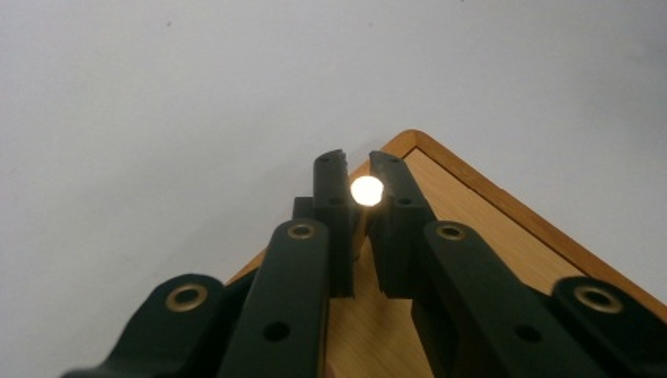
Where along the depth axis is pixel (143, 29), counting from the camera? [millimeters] 191mm
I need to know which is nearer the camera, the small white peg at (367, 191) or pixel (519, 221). the small white peg at (367, 191)
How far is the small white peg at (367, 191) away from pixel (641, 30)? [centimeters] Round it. 31cm
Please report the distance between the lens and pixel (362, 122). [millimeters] 173mm
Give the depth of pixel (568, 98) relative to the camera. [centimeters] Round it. 20cm
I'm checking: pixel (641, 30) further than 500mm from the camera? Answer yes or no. no
